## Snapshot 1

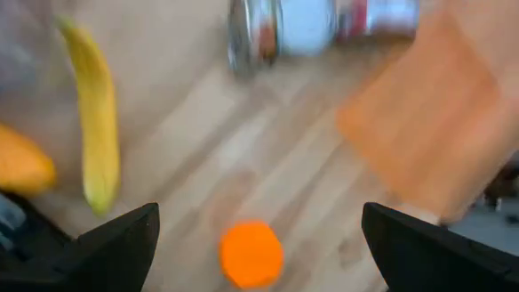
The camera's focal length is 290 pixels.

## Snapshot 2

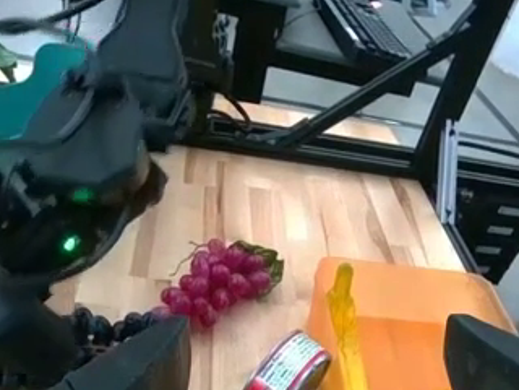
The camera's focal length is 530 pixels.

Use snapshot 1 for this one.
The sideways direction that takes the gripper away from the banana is right.
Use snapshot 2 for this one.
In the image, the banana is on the right.
